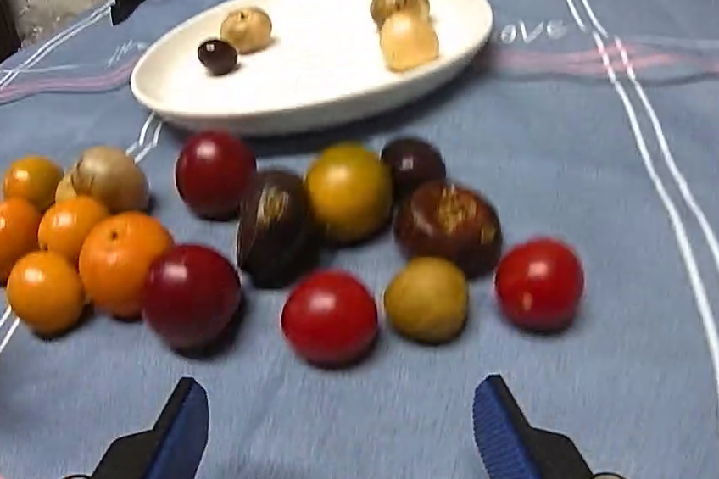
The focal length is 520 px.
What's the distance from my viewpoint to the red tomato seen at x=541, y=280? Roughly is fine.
159 mm
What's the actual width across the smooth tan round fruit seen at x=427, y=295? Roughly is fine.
28 mm
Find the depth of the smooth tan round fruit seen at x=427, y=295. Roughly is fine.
168 mm
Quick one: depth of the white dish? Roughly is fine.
337 mm
